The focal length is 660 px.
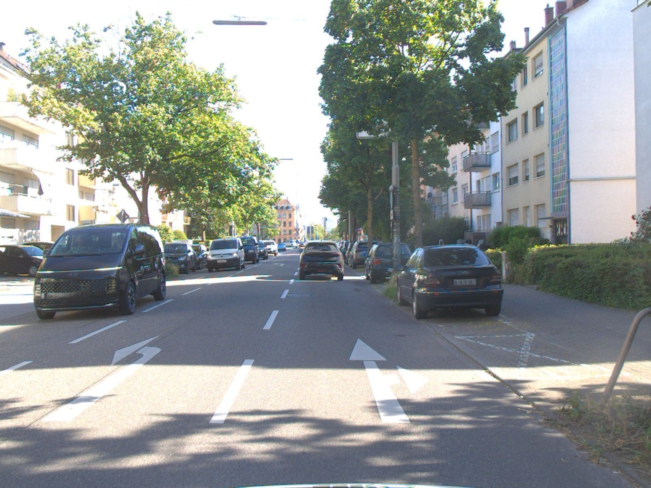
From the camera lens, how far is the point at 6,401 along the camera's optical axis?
6387mm

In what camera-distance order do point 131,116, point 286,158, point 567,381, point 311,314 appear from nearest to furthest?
point 567,381 → point 311,314 → point 131,116 → point 286,158

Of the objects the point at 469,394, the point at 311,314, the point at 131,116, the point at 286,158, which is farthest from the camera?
the point at 286,158

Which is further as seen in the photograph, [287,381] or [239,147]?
[239,147]

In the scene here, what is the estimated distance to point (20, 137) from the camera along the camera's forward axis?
4311 cm

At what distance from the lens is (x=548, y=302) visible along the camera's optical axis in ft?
48.3

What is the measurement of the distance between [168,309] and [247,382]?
27.1 feet

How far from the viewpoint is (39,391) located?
6709 millimetres

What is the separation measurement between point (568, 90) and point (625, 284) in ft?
72.1

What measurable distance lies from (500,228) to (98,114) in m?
25.9

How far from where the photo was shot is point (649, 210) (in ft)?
80.1

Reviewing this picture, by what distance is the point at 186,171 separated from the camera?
1242 inches

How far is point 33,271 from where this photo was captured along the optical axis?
103 feet

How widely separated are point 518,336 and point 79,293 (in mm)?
8846

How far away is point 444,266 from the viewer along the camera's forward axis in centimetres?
1249

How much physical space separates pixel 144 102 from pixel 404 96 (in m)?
18.8

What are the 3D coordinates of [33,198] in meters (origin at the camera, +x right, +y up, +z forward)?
(-18.45, 2.75, 41.74)

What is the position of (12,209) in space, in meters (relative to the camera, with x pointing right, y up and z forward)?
(-18.92, 2.00, 39.83)

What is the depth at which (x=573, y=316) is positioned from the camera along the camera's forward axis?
39.8ft

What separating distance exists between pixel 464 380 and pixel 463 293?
5217 millimetres

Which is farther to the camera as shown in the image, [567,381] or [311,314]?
[311,314]

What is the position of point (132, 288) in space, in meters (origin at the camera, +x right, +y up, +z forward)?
(-4.18, -0.92, 14.28)

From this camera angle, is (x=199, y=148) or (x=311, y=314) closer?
(x=311, y=314)
